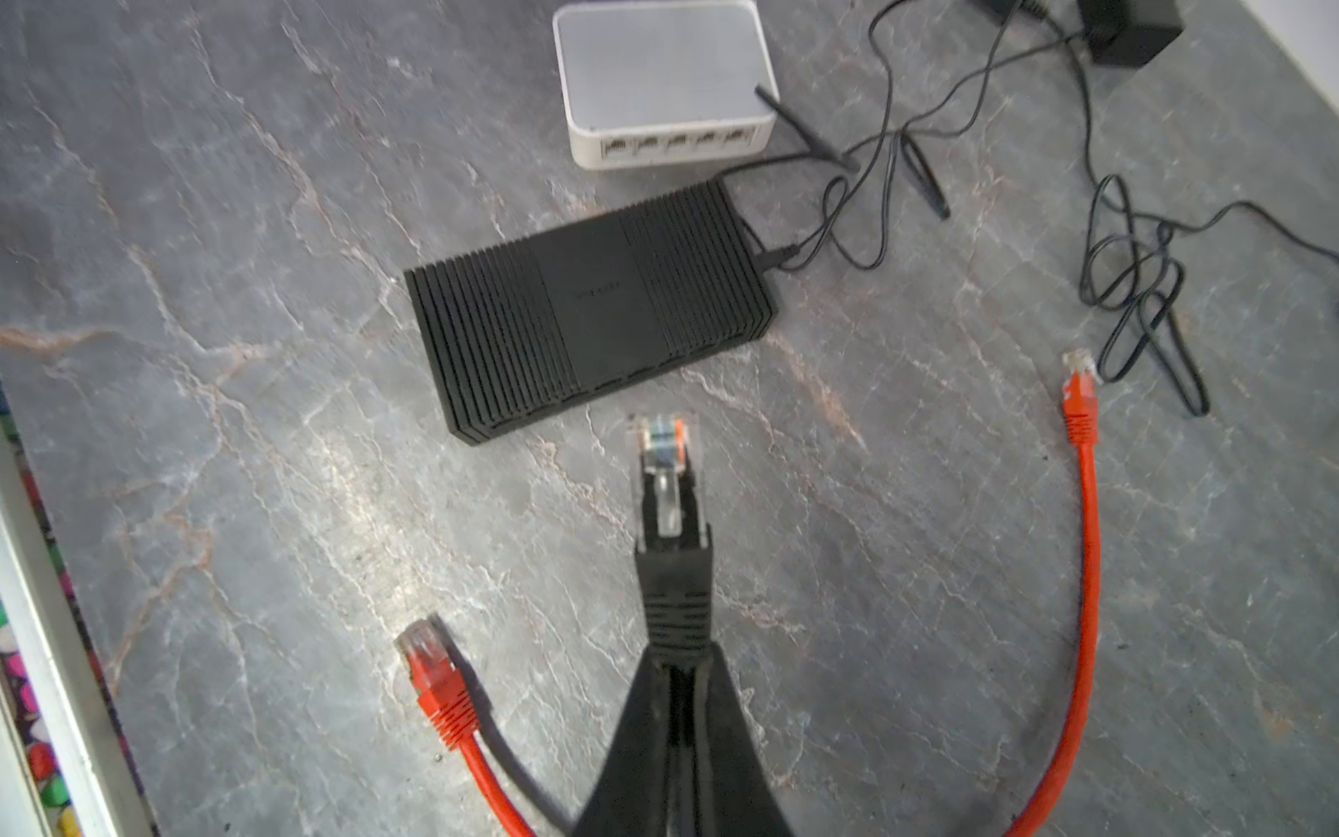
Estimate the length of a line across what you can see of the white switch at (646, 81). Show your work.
Real size ≈ 10.4 cm
Edge pixels: (561, 90), (773, 70)
Size in the image = √((773 − 561)² + (90 − 70)²) = 213 px
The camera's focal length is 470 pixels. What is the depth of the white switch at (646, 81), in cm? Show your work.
Distance = focal length × real size / size in the image = 470 × 10.4 / 213 = 22.9 cm
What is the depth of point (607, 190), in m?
0.235
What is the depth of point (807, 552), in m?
0.207
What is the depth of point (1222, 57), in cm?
30.4
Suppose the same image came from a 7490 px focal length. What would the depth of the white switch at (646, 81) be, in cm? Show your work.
Distance = focal length × real size / size in the image = 7490 × 10.4 / 213 = 365.7 cm
